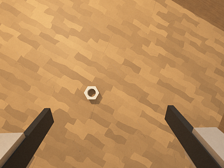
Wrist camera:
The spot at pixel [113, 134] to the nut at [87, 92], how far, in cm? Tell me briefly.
Looks like 10.0cm.

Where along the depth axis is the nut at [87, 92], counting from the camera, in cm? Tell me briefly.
21.8cm or so.

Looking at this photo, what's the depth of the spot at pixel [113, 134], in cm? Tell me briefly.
The camera is 22.7cm from the spot at pixel [113, 134].

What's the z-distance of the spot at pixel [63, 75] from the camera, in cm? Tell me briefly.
The depth is 23.2cm.

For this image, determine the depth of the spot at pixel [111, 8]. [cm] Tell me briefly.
I'd estimate 25.6cm.

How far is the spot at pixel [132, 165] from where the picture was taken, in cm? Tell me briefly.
Somewhere near 22.3cm.

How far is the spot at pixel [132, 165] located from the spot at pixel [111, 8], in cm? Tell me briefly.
It's about 34.1cm.

